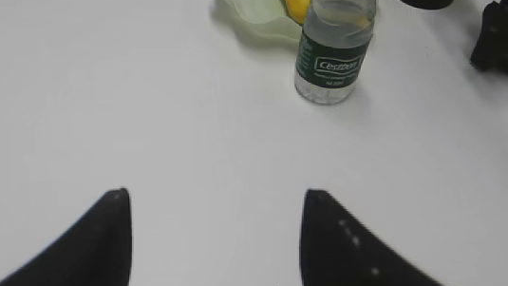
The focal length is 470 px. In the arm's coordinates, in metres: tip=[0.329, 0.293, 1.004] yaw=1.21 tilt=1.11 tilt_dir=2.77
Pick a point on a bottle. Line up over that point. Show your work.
Bottle: at (338, 25)
Where the gripper would land: below the picture
Error right in the picture ≈ 0.118 m
Error up in the picture ≈ 0.272 m
Picture right, in the arm's axes = (cos(yaw), sin(yaw)) = (cos(1.21), sin(1.21)) = (0.353, 0.936)
Picture up, in the arm's axes = (-sin(yaw), cos(yaw)) = (-0.936, 0.353)
Move = error right × picture right + error up × picture up = 0.118 × (0.353, 0.936) + 0.272 × (-0.936, 0.353) = (-0.213, 0.206) m
Goal = tip + move = (0.329, 0.293) + (-0.213, 0.206) = (0.116, 0.499) m
Length of the move = √((-0.213)² + 0.206²) = 0.296 m
Lined up before the move (within 0.02 m)? 0.296 ≥ 0.02, so no
